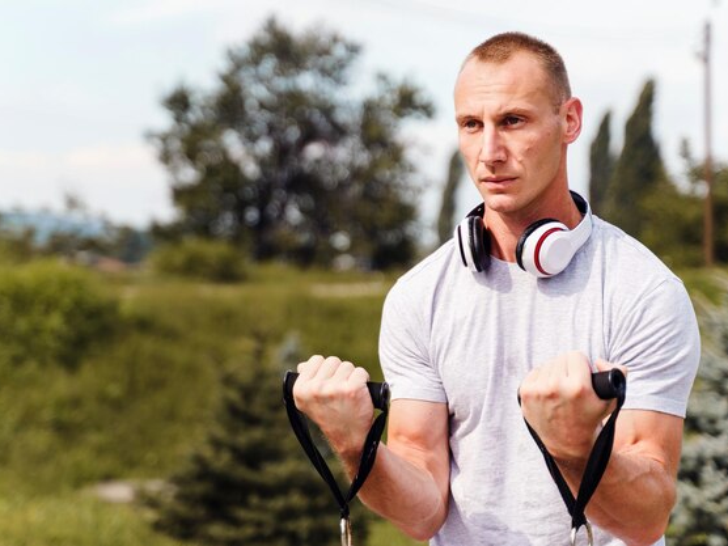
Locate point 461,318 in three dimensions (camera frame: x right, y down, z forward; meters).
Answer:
(0.22, 0.10, 2.58)

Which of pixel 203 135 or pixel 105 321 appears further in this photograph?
pixel 203 135

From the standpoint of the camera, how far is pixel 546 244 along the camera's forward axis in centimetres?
244

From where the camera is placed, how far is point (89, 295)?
19.9 meters

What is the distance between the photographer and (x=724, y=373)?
6.40 meters

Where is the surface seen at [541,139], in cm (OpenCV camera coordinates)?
(38, -29, 248)

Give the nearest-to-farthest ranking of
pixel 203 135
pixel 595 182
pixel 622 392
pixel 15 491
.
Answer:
pixel 622 392
pixel 15 491
pixel 595 182
pixel 203 135

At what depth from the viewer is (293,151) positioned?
37.1 m

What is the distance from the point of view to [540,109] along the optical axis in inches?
97.4

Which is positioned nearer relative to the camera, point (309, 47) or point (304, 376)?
point (304, 376)

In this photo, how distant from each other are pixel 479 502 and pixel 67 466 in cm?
1461

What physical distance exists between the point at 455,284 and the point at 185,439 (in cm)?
1538

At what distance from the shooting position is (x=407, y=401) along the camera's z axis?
8.61 feet

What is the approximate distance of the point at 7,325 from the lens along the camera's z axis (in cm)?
1928

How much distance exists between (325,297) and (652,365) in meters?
18.8

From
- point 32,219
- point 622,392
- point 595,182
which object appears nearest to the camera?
point 622,392

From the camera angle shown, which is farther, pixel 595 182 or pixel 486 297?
pixel 595 182

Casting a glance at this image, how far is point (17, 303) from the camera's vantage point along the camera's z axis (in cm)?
1967

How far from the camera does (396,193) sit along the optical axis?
3581cm

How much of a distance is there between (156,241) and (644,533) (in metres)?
35.7

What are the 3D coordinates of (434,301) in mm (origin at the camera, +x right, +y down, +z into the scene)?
(162, 67, 2641)

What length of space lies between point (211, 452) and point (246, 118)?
27093 millimetres

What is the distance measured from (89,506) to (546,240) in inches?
417
